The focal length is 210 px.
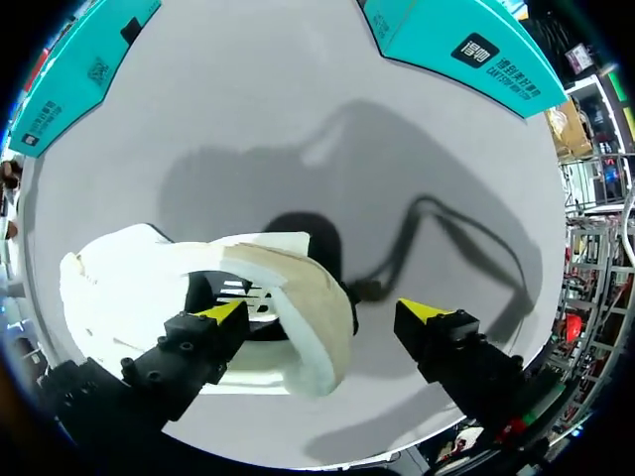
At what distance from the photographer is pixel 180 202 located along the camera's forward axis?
157mm

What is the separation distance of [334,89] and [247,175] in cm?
12.0

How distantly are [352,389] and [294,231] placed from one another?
18.4cm

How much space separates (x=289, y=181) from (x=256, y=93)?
98 mm

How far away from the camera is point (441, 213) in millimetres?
193

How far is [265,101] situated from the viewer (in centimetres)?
16.8

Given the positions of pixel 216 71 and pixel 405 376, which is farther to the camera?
pixel 405 376

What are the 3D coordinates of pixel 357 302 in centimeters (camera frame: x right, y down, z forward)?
(3.2, 6.8, 18.0)

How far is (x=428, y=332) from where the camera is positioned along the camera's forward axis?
0.239ft

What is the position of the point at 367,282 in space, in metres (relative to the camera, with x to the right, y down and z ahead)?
(0.040, 0.048, 0.181)

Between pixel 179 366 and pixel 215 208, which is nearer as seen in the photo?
pixel 179 366

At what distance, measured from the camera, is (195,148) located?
0.159m

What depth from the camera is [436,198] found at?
0.192 meters

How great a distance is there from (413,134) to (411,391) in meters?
0.308

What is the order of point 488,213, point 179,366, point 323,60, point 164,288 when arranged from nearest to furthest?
point 179,366, point 164,288, point 323,60, point 488,213

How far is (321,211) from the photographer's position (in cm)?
17.6

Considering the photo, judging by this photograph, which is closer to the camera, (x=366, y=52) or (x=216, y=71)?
(x=216, y=71)

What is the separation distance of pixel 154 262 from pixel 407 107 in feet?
0.996

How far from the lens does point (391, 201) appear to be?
18.5 centimetres

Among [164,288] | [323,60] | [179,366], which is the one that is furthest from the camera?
[323,60]

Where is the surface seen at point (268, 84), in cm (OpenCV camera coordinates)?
(-5.3, -14.1, 16.8)

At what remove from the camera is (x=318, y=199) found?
175 millimetres

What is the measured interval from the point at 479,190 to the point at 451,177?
52 mm
